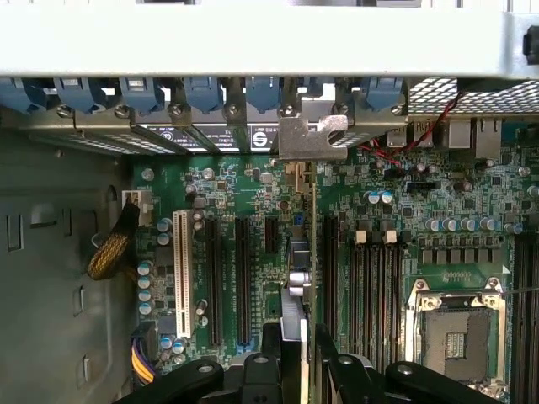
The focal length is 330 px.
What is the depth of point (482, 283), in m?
0.242
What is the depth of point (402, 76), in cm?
8.3
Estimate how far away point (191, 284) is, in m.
0.229
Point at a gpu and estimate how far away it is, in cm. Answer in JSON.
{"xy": [302, 279], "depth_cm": 13.5}
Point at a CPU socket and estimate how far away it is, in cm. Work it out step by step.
Pixel: (460, 333)
Opposite edges: (405, 337), (504, 337)
Apparent size = 504 - 405 = 99 px
Actual size ~ 7.7 cm
Depth = focal length * actual size / apparent size = 330 * 7.7 / 99 = 25.7 cm
